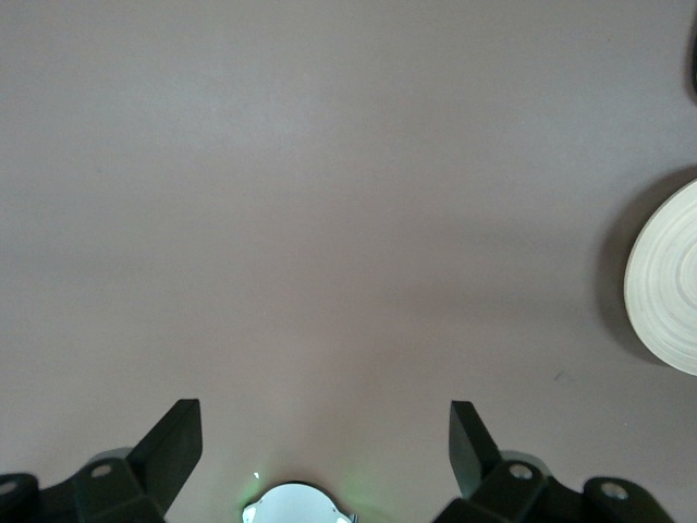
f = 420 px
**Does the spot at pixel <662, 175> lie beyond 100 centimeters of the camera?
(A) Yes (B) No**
(B)

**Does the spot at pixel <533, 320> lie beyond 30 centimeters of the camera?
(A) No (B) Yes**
(B)

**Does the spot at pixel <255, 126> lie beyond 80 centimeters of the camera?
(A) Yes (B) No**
(B)

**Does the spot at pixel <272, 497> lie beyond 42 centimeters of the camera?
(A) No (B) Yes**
(B)

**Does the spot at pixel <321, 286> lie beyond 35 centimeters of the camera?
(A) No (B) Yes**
(B)

